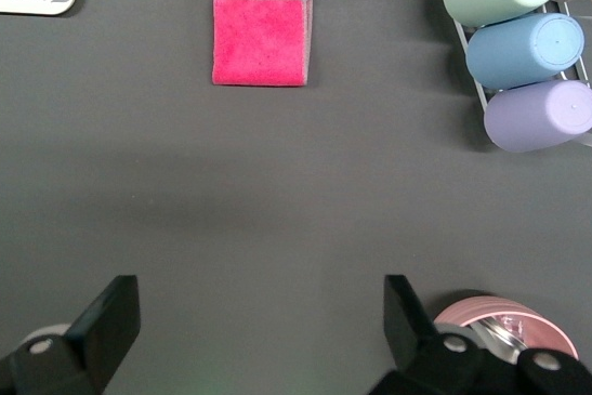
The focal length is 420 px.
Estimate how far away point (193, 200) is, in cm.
59.3
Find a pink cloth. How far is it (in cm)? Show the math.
Position in the image: (262, 24)
Edges: (214, 35), (310, 38)
Size in pixels = sqrt((310 - 214)^2 + (38 - 35)^2) = 96 px
Physical size ≈ 11.8 cm
Depth = focal length * physical size / size in pixels = 420 * 11.8 / 96 = 51.6 cm
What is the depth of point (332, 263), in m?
0.605
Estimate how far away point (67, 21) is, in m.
0.545
